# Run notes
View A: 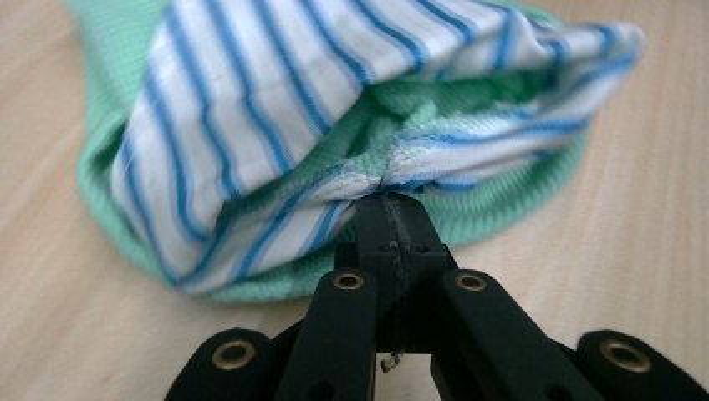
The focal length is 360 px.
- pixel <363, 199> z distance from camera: 0.097 m
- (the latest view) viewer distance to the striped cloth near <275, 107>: 0.095 m
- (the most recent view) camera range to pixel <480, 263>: 0.115 m
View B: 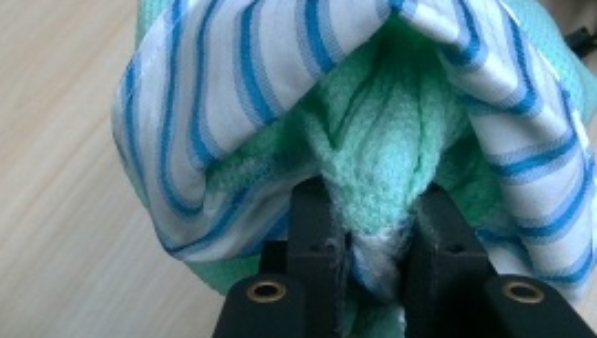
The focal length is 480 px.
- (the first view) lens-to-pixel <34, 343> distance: 0.102 m
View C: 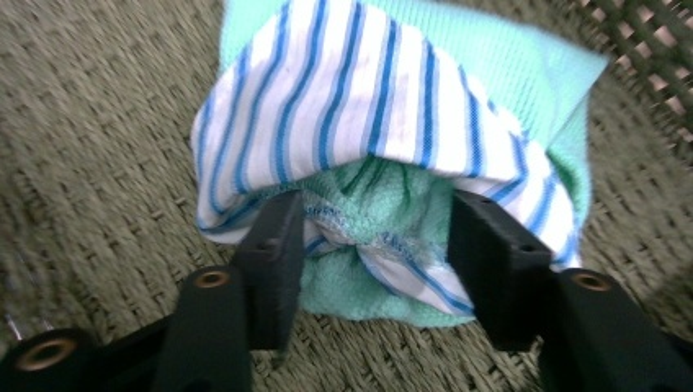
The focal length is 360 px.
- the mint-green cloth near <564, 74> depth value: 0.131 m
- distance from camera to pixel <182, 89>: 0.158 m
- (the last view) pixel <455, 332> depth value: 0.147 m
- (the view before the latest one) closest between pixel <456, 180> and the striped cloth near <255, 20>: The striped cloth near <255, 20>
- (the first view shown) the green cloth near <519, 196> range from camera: 0.112 m
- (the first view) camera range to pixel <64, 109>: 0.128 m
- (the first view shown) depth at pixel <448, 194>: 0.108 m
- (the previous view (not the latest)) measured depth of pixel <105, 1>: 0.349 m
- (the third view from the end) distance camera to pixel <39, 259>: 0.110 m
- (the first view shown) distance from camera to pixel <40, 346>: 0.102 m
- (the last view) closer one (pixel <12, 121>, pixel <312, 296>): Pixel <312, 296>
